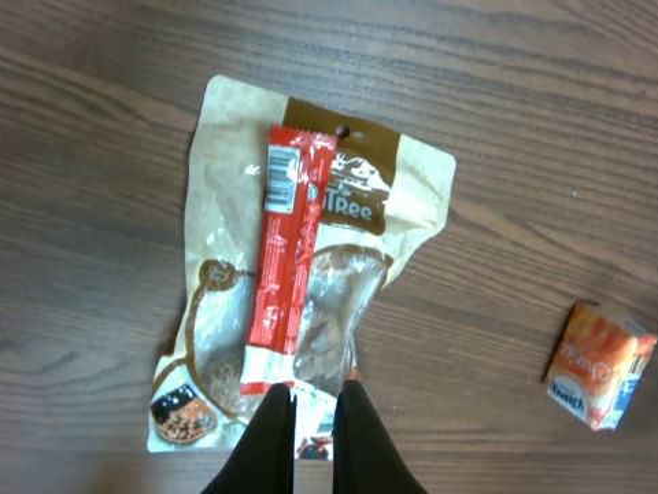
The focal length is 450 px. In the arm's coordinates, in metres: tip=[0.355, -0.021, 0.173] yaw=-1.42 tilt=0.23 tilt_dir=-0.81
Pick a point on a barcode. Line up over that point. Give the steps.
Barcode: pixel (281, 174)
Where the gripper would land: (250, 217)
Error right in the image: about 0.015 m
Error up in the image: about 0.026 m
Image right, in the arm's axes = (cos(yaw), sin(yaw)) = (cos(-1.42), sin(-1.42)) = (0.150, -0.989)
Image up, in the arm's axes = (-sin(yaw), cos(yaw)) = (0.989, 0.150)
Move = error right * image right + error up * image up = 0.015 * (0.150, -0.989) + 0.026 * (0.989, 0.150) = (0.028, -0.011) m
Goal = tip + move = (0.355, -0.021) + (0.028, -0.011) = (0.383, -0.032) m
Length of the move = sqrt(0.028^2 + (-0.011)^2) = 0.030 m
Already lined up (within 0.02 m)? 0.030 >= 0.02, so no
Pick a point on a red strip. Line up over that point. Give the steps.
Red strip: pixel (285, 254)
Where the gripper would land: (250, 217)
Error right in the image: about 0.017 m
Error up in the image: about -0.017 m
Image right, in the arm's axes = (cos(yaw), sin(yaw)) = (cos(-1.42), sin(-1.42)) = (0.150, -0.989)
Image up, in the arm's axes = (-sin(yaw), cos(yaw)) = (0.989, 0.150)
Move = error right * image right + error up * image up = 0.017 * (0.150, -0.989) + (-0.017) * (0.989, 0.150) = (-0.014, -0.019) m
Goal = tip + move = (0.355, -0.021) + (-0.014, -0.019) = (0.341, -0.040) m
Length of the move = sqrt((-0.014)^2 + (-0.019)^2) = 0.024 m
Already lined up (within 0.02 m)? 0.024 >= 0.02, so no
